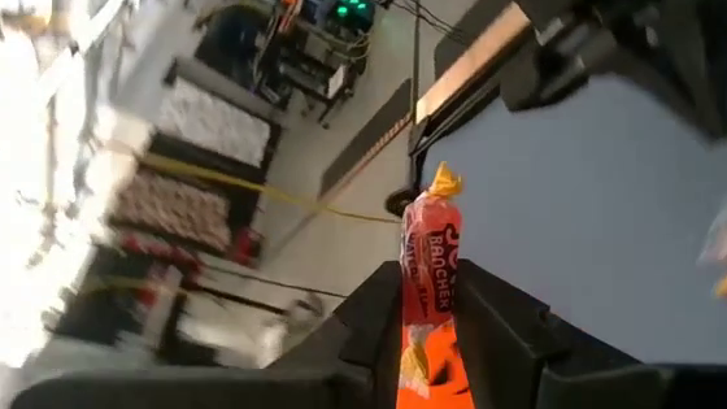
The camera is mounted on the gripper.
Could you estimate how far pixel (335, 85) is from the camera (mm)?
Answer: ~5052 millimeters.
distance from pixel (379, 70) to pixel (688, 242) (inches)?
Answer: ~166.1 inches.
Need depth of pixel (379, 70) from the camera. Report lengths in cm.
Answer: ~430.2 centimeters.
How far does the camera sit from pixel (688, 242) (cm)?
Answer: ~32.0 centimeters.
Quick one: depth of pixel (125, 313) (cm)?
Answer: ~293.2 centimeters.
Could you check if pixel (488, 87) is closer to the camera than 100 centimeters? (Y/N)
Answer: Y.
